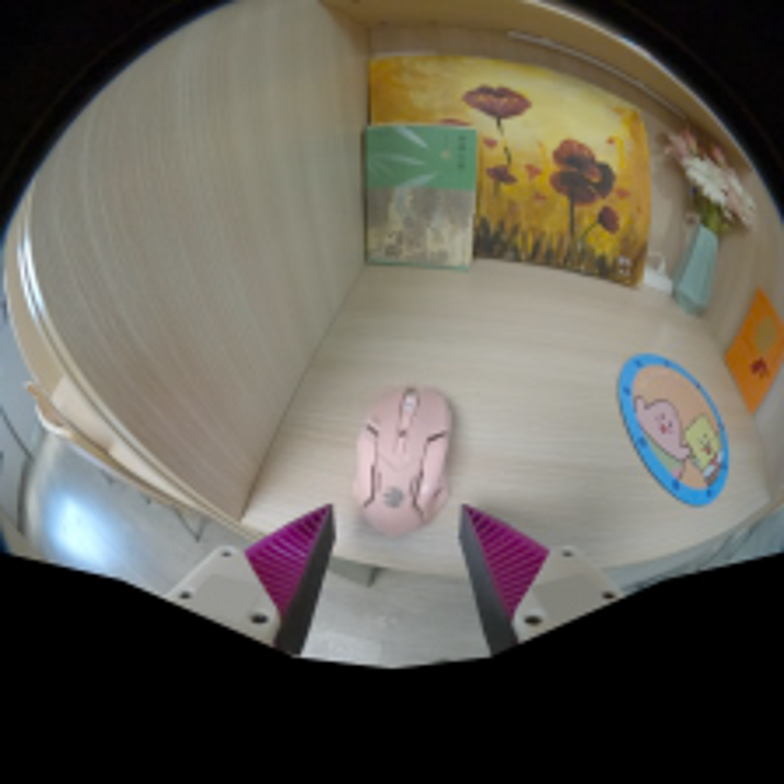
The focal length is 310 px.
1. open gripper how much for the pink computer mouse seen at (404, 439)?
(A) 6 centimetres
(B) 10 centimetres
A
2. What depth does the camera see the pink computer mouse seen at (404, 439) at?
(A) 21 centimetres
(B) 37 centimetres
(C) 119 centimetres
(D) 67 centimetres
A
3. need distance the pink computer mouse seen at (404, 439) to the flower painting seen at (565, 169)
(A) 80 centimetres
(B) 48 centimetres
B
